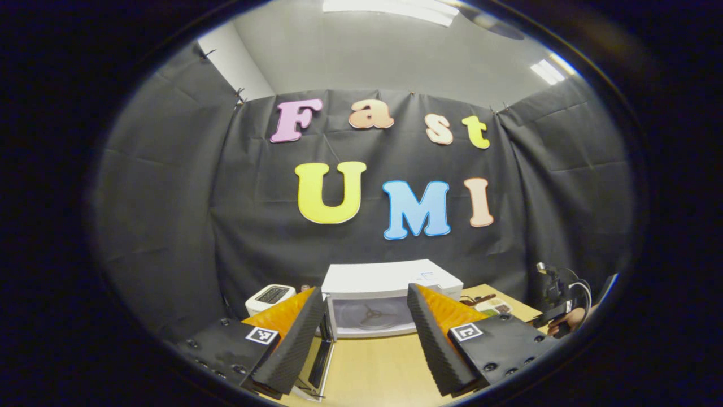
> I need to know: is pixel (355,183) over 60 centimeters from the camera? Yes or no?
Yes.
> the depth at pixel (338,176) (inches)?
34.6 inches.
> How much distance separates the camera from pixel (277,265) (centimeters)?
76.3 centimeters.
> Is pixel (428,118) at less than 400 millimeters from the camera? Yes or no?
No.
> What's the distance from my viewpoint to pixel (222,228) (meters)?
0.734 meters.
